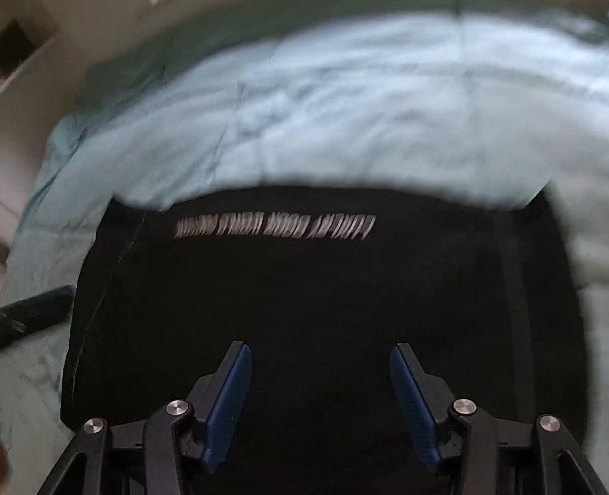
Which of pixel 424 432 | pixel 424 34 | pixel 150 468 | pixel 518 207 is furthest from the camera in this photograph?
pixel 424 34

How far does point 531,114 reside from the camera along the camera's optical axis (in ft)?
0.992

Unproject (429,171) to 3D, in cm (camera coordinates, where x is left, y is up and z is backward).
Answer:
(-13.7, 8.8, -31.7)

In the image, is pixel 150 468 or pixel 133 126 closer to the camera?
pixel 150 468

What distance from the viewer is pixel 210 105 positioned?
0.514 m

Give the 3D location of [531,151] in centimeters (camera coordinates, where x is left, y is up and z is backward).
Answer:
(-26.7, 12.2, -28.1)

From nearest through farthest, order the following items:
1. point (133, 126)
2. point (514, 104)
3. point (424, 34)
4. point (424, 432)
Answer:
point (424, 432), point (514, 104), point (424, 34), point (133, 126)

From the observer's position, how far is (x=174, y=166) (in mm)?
466

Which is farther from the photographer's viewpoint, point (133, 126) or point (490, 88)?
point (133, 126)

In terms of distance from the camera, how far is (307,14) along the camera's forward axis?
554 millimetres

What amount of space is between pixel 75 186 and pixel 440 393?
2.734ft

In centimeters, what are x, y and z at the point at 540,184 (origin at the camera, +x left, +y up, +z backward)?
(-25.7, 7.6, -26.1)

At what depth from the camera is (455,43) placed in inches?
15.79

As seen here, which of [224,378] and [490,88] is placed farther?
[490,88]

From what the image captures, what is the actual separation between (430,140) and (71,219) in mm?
696

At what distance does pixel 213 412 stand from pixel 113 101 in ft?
3.458

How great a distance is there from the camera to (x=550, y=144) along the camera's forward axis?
275 millimetres

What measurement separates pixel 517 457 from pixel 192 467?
9.1cm

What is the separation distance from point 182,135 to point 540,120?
22.25 inches

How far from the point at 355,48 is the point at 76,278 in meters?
0.635

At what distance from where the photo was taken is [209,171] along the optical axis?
429 millimetres

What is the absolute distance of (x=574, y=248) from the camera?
0.219 meters

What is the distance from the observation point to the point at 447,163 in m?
0.313
